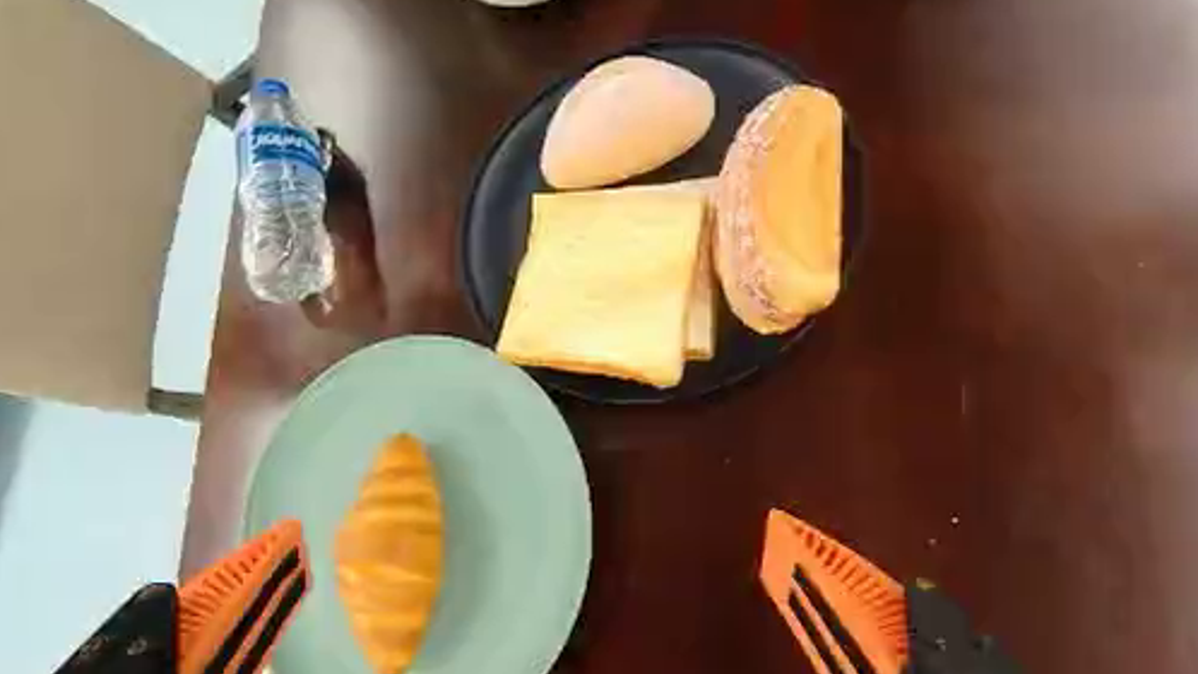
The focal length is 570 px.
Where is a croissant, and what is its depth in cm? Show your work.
Location: (388, 554)
Endpoints: (333, 554), (443, 554)
Span in the image = 443 - 333 = 110 px
Actual span ~ 6.7 cm
Depth = focal length * actual span / span in the image = 570 * 6.7 / 110 = 34.7 cm
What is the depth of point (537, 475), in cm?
35.1
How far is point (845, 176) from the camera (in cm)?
33.2
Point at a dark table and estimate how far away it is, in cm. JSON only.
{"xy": [1090, 415], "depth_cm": 27.6}
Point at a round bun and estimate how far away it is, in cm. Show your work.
Location: (631, 121)
Endpoints: (541, 152), (708, 85)
Span in the image = sqrt((708 - 541)**2 + (152 - 85)**2) = 180 px
Actual span ~ 11.0 cm
Depth = focal length * actual span / span in the image = 570 * 11.0 / 180 = 34.8 cm
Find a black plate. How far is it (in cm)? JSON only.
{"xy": [506, 220], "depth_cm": 40.9}
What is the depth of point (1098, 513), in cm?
26.6
